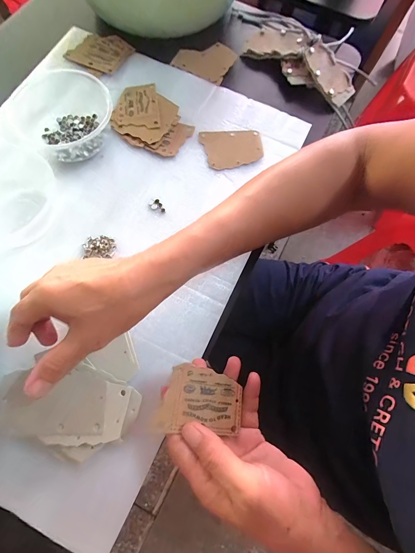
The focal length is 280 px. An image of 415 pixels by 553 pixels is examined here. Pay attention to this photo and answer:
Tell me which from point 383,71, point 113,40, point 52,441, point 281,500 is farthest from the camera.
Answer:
point 383,71

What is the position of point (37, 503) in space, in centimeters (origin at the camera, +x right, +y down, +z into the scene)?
(-14.7, 19.7, 24.7)

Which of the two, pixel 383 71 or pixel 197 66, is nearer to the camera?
pixel 197 66

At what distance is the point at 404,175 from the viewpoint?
239 millimetres

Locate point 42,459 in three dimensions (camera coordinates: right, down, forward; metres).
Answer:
(-0.148, 0.164, 0.255)

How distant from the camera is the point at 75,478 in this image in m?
0.25

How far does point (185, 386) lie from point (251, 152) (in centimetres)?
28.7

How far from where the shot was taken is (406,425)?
21.2 cm

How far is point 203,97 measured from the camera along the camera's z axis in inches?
14.88

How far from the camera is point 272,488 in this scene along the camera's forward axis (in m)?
0.20

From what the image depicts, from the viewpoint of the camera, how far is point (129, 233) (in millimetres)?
323

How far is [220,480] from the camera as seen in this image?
0.21 meters

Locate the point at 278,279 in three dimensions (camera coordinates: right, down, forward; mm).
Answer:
(120, 4, 479)

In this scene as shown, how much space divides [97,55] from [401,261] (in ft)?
4.00

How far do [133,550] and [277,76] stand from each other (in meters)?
1.24

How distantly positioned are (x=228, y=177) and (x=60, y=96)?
237 mm

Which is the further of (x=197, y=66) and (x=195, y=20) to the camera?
(x=195, y=20)

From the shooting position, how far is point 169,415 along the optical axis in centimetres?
23.7

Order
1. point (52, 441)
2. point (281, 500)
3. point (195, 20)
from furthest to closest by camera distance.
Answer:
point (195, 20), point (52, 441), point (281, 500)

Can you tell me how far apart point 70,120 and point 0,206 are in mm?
139

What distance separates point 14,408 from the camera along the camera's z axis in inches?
9.27

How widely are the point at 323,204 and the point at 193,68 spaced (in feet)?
1.03

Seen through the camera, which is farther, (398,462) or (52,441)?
(52,441)
